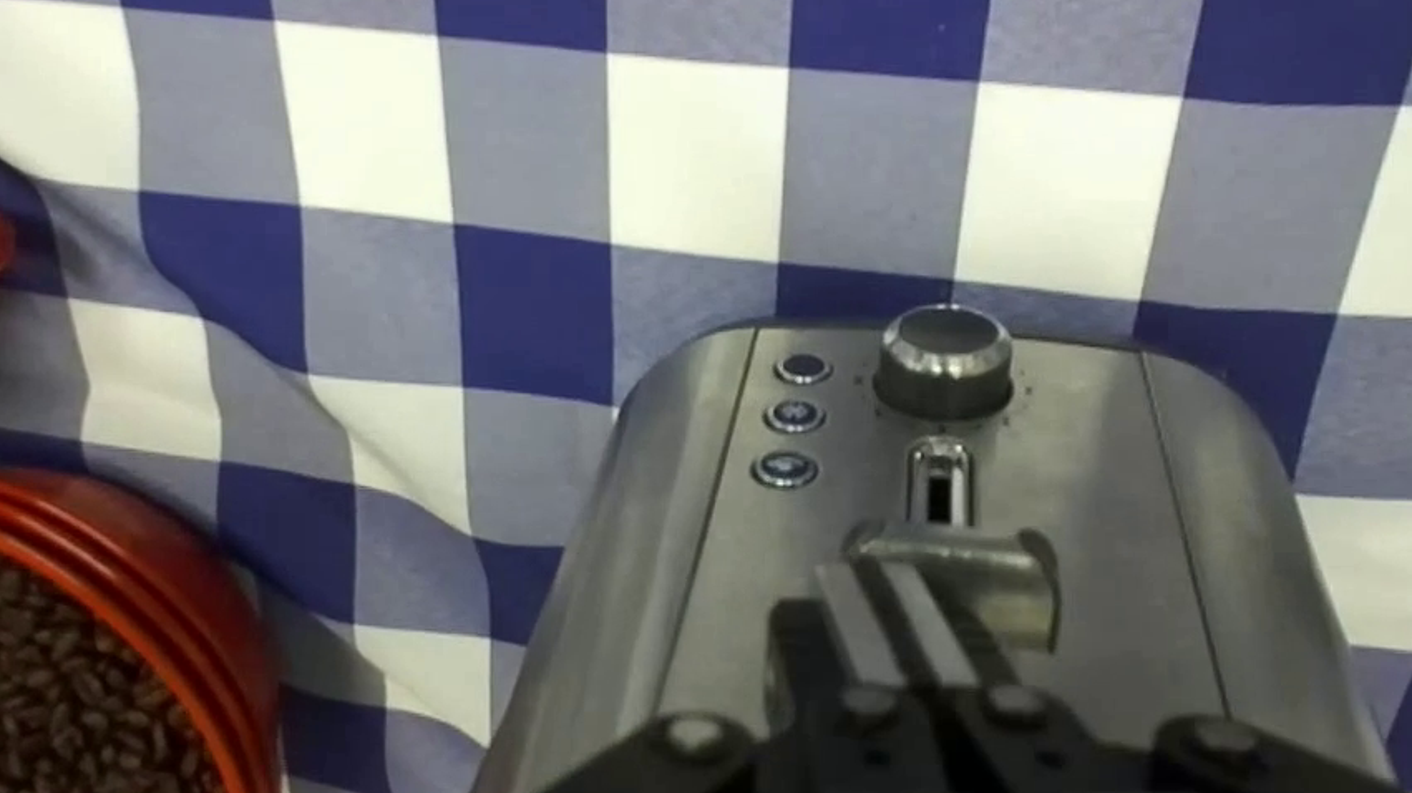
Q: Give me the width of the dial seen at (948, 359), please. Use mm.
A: About 24 mm across.
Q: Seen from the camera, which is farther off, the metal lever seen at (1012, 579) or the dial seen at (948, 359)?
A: The dial is further away.
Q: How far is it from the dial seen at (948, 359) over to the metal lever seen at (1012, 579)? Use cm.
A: Straight line: 6.2 cm.
